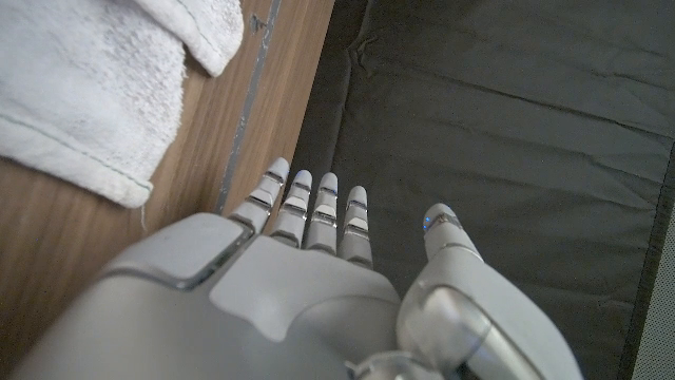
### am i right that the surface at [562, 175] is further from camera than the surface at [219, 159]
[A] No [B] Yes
[B] Yes

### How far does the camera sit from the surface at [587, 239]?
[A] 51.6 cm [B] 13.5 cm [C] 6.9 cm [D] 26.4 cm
[A] 51.6 cm

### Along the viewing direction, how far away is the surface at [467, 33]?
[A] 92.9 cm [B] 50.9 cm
[B] 50.9 cm

